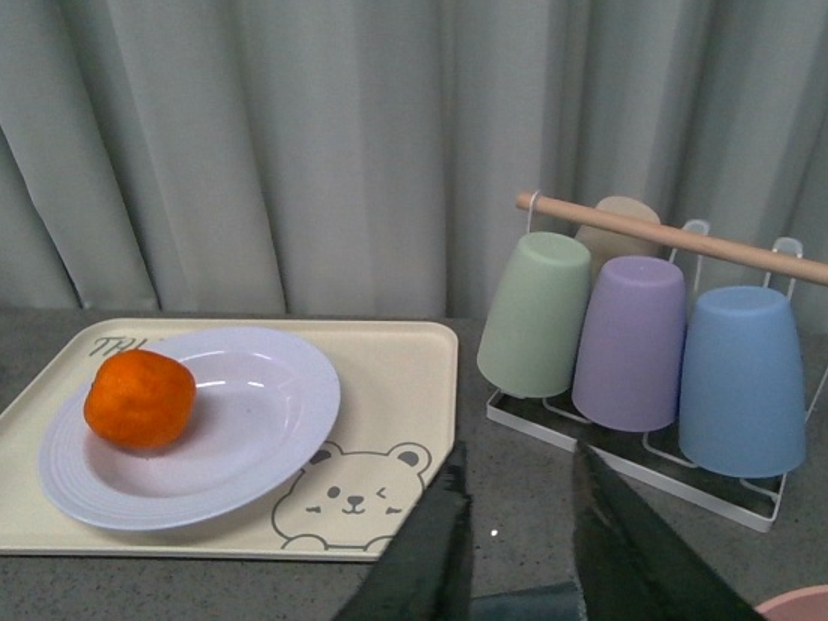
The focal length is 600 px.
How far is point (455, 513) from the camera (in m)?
0.081
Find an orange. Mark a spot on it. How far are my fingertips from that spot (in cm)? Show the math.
Where the fingertips would meet: at (505, 456), depth ~ 10.0 cm
Orange: at (138, 404), depth ~ 43.5 cm
Ahead = object depth - fingertip depth = 43.5 - 10.0 = 33.5 cm
Right of the fingertips ~ -24.2 cm
Down from the fingertips ~ 3.7 cm
Total distance = sqrt(ahead**2 + right**2 + down**2) = sqrt(33.5**2 + (-24.2)**2 + 3.7**2) = 41.5 cm
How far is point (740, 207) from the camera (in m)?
0.575
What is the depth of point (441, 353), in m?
0.594
